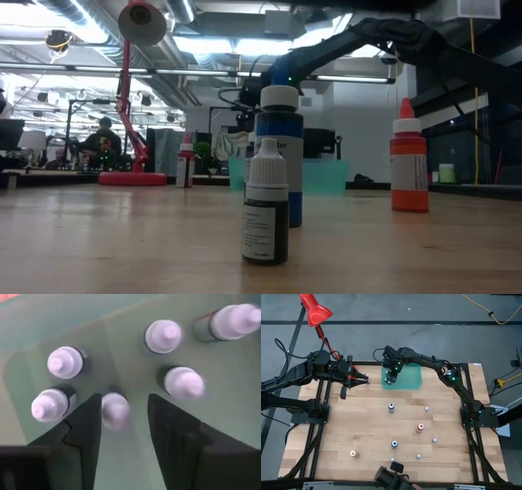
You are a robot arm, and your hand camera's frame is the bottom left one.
Prompt: By how much, and which way, is the small white-capped bottle @ (114, 410) off to the side of the gripper?
Response: 5 millimeters to the left

